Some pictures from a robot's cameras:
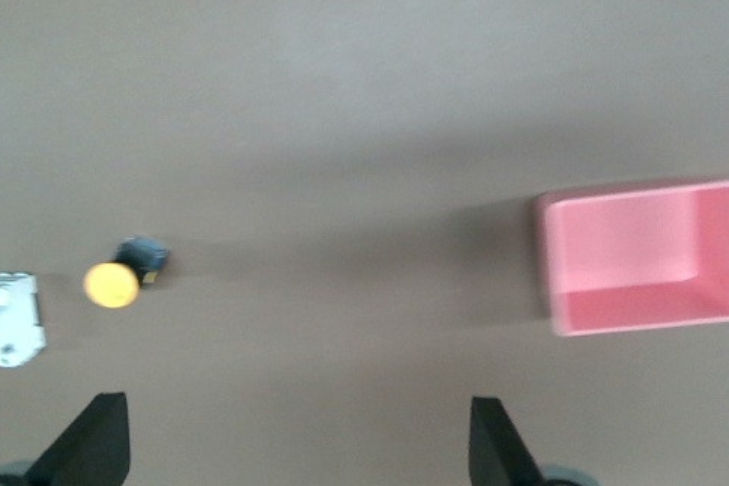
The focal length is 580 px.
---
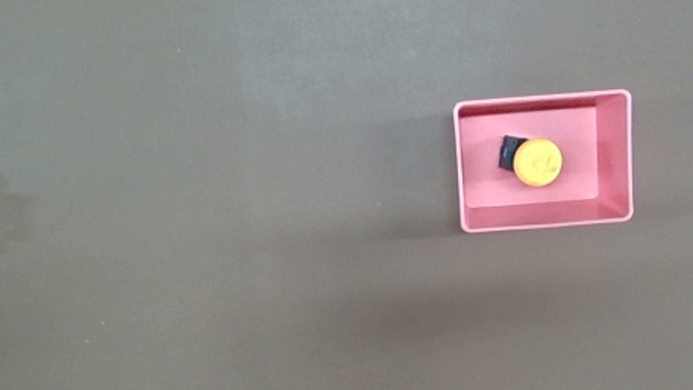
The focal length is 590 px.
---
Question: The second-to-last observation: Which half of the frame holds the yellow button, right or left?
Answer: left

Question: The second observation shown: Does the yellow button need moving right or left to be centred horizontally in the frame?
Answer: left

